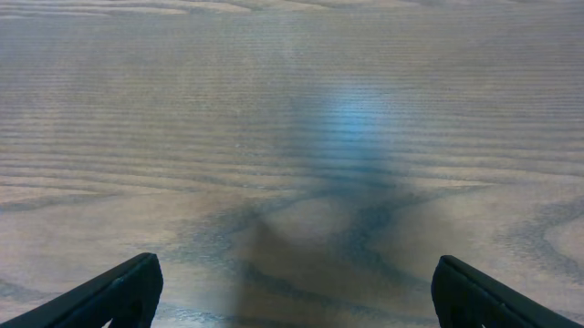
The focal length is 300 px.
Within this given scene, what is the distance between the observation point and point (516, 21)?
0.260m

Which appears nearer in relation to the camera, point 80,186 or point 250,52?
point 80,186

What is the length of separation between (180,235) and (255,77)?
13.4 centimetres

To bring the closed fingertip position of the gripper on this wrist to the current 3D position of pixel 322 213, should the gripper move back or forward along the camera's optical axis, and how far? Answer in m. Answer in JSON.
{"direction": "forward", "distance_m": 0.097}

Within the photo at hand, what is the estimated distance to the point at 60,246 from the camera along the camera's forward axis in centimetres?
18.9

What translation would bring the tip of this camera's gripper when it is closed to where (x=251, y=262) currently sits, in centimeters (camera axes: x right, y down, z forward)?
(-2.5, 2.6, 8.5)

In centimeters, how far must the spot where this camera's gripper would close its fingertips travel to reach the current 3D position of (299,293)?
8.8

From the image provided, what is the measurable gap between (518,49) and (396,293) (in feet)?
0.746

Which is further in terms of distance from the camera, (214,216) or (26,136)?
(26,136)

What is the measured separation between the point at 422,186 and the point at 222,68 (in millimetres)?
181

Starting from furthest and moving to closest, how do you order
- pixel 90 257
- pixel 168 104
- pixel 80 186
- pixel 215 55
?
pixel 215 55, pixel 168 104, pixel 80 186, pixel 90 257

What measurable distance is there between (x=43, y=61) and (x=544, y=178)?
40.7 cm

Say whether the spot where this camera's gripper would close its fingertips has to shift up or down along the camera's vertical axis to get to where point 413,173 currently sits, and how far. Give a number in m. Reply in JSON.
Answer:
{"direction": "up", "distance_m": 0.027}

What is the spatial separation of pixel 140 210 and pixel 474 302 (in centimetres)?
19.2

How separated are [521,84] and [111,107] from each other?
325 millimetres

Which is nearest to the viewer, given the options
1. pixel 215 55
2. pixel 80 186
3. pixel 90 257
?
pixel 90 257

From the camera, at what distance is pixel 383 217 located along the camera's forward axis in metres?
0.190

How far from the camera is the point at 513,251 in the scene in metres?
0.178

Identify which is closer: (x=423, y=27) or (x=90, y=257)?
(x=90, y=257)

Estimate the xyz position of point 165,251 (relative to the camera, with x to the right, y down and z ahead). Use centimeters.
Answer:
(-8.1, 5.5, 18.5)

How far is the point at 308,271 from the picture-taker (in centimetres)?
17.7

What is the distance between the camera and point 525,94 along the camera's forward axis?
227 millimetres

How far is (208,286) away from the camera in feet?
0.576

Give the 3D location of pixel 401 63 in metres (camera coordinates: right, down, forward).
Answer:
(0.089, -0.084, 0.244)

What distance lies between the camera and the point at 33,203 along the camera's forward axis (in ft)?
0.662

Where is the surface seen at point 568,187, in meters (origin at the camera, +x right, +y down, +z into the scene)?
(0.182, 0.015, 0.194)

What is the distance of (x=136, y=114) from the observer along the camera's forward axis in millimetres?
230
